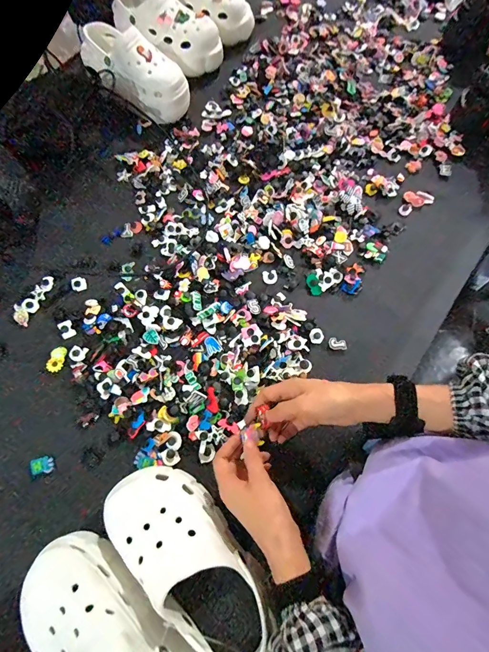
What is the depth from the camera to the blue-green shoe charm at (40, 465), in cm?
47.3
